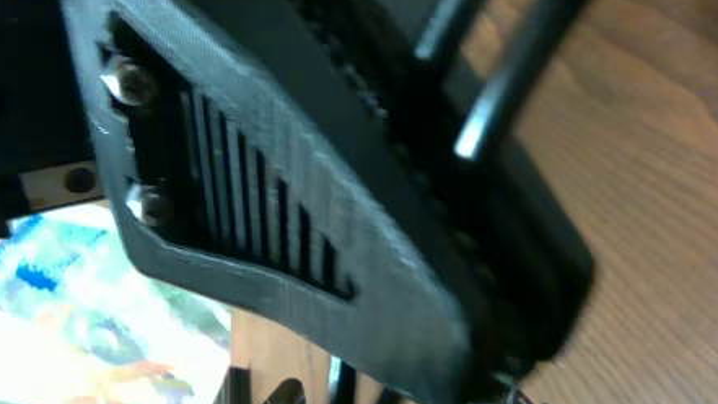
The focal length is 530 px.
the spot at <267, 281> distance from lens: 7.0 cm
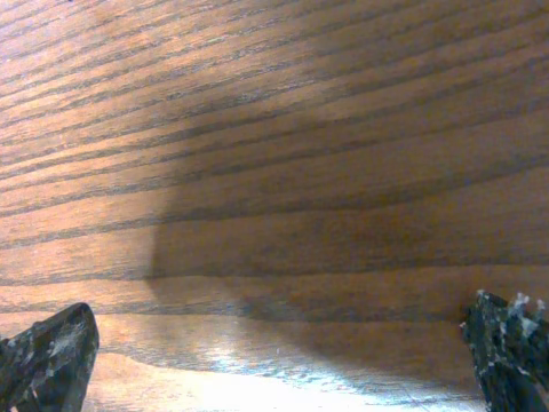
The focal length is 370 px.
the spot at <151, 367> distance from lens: 12.1 cm
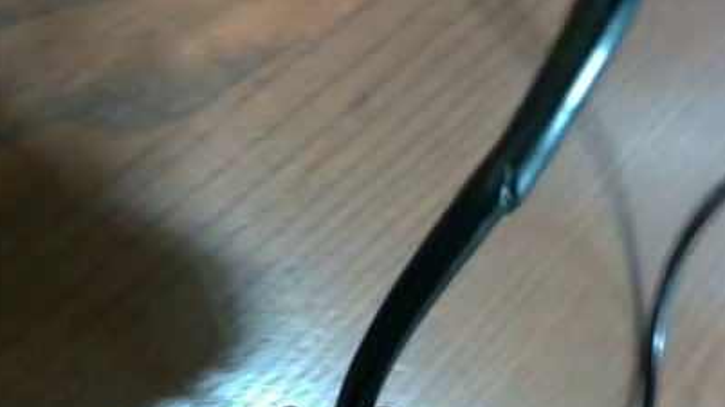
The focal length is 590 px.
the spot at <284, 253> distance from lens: 11.4 cm
